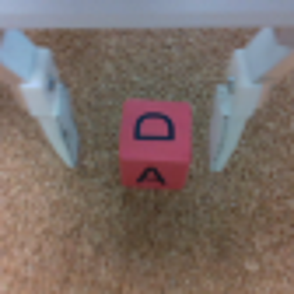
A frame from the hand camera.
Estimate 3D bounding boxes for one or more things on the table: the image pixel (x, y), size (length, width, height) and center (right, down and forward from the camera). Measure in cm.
red letter cube: [155, 138]; [3.6, 3.5, 3.7]; [0.5, 0.0, 19.5] cm

